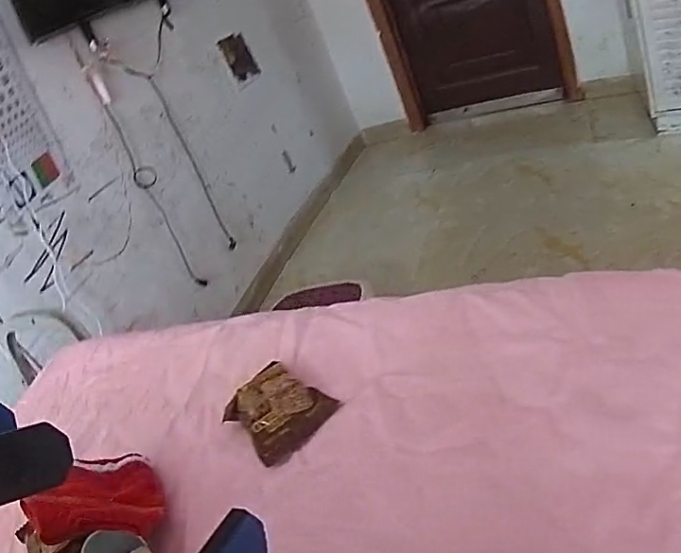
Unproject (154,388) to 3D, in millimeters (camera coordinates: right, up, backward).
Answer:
(-122, -68, -359)

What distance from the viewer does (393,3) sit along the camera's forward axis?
8.750 ft

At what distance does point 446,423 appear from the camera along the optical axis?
0.234 metres

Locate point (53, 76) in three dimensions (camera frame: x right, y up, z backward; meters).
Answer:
(-0.780, 0.540, -1.344)

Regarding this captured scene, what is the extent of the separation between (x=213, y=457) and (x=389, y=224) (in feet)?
6.393

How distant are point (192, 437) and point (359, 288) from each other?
1.334 metres

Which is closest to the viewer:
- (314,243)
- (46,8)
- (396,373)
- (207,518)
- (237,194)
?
(207,518)

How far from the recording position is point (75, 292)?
4.438ft

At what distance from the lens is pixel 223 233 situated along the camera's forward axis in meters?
1.934

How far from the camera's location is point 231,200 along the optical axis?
78.93 inches

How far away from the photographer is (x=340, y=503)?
0.224 metres

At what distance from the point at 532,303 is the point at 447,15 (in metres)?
2.719

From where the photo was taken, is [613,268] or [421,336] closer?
[421,336]

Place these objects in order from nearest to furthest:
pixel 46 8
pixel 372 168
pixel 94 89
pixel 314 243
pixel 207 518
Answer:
pixel 207 518 → pixel 46 8 → pixel 94 89 → pixel 314 243 → pixel 372 168

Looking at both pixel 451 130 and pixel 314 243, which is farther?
pixel 451 130

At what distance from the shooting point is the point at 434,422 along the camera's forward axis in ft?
0.783

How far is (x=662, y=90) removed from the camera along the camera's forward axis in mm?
1944

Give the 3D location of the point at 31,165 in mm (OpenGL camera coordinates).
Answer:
(-770, 288, -1271)

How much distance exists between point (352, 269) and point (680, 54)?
149.1 centimetres

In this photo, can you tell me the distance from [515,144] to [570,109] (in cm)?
40.7

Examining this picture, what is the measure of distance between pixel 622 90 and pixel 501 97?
606 millimetres

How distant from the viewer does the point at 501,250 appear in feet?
5.735

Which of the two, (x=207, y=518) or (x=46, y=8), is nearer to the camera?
(x=207, y=518)
